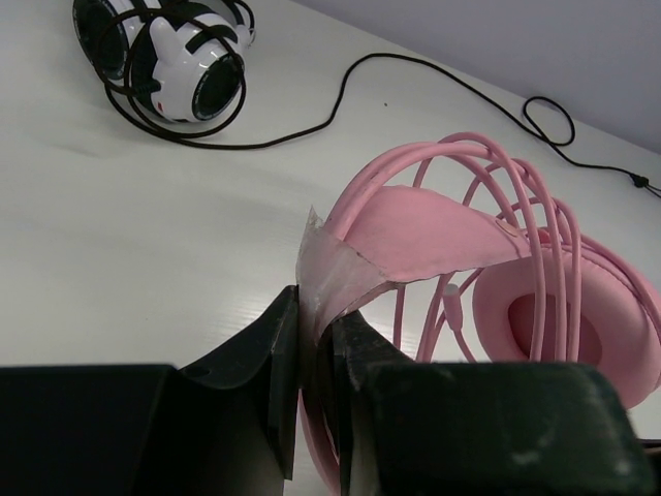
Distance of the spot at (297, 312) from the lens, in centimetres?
I'd say 12.5 cm.

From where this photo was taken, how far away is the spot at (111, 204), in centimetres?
Close to 32.3 cm.

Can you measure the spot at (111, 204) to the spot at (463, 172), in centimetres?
approx 38.3 cm

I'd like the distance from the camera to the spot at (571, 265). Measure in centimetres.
19.0 cm.

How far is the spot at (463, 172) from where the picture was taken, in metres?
The depth is 0.493 m.

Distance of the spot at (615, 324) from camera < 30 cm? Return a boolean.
True

